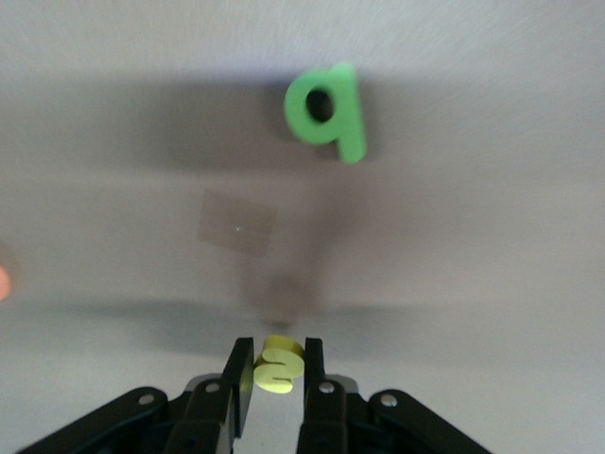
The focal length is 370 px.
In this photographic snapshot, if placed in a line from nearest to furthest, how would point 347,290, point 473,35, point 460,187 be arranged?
point 473,35 < point 460,187 < point 347,290

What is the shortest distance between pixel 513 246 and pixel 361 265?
2.44 inches

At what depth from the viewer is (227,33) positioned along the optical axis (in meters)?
0.12

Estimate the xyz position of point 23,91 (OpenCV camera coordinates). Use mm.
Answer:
(-103, -50, 132)

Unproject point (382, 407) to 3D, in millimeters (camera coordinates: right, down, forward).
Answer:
(23, 52, 107)

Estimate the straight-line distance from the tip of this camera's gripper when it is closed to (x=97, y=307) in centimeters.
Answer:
8.9

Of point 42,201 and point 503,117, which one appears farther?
point 42,201

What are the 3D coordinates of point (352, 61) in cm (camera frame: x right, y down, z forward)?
(1.6, -5.7, 12.4)

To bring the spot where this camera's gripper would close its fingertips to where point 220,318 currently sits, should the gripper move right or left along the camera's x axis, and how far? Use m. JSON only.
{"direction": "left", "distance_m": 0.028}

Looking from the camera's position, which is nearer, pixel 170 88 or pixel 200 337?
pixel 170 88

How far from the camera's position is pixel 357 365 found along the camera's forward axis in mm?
176

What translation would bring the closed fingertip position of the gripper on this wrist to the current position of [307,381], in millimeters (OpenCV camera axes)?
(12, -8, -40)

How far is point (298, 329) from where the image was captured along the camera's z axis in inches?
6.65

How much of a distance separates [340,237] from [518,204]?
70 millimetres

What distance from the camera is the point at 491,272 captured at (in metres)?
0.15

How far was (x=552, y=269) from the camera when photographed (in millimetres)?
151

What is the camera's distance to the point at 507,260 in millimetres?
150

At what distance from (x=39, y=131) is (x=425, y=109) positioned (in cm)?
14.4

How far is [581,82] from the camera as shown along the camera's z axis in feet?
0.40

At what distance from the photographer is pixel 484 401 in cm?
18.1

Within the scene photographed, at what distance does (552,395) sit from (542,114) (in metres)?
0.14

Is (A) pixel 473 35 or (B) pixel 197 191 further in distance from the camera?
(B) pixel 197 191

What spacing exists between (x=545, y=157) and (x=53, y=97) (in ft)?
0.60

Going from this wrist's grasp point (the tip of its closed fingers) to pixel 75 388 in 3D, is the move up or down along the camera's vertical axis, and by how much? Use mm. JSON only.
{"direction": "down", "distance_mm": 24}

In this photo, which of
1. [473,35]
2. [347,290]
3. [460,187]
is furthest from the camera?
[347,290]

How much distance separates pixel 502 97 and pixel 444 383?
0.432 feet

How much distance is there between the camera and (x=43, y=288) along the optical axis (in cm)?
16.6
